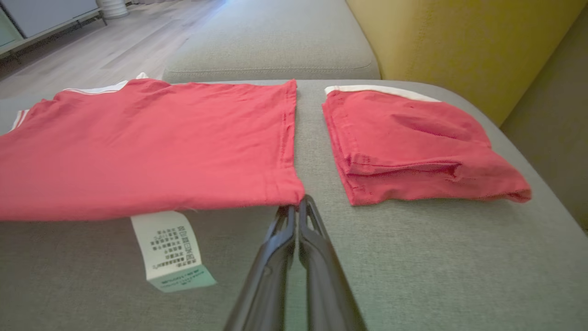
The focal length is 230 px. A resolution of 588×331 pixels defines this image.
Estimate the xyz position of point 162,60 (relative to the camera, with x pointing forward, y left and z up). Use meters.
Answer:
(1.475, 0.880, 0.816)

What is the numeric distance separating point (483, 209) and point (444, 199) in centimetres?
3.5

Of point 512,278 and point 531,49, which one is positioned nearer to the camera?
point 512,278

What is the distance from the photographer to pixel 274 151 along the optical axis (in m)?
0.237

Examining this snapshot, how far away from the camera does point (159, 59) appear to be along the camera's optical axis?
1.491 m

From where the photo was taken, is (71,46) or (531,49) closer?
(531,49)

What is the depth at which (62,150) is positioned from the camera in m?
0.245

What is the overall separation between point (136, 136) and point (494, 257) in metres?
0.373

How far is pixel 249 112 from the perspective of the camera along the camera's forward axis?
0.289 m

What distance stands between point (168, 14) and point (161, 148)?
3.031 m

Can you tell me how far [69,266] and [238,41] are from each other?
58.2 cm

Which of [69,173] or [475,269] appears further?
[69,173]

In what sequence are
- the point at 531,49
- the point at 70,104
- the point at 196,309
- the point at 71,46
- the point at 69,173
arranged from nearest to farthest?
the point at 196,309 → the point at 69,173 → the point at 70,104 → the point at 531,49 → the point at 71,46

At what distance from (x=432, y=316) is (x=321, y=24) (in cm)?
74.0

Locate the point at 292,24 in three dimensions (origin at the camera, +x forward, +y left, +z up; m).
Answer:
(0.639, 0.006, 0.455)

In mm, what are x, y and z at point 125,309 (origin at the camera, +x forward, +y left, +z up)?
(155, 120, -90)

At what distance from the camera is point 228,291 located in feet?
0.528

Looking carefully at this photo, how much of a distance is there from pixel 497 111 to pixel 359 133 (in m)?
0.511

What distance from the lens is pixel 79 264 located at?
0.173 meters

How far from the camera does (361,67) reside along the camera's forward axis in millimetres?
520

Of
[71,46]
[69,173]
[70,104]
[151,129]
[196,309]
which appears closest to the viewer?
[196,309]

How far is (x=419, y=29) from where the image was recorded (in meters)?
0.426

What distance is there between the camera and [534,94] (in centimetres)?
46.7
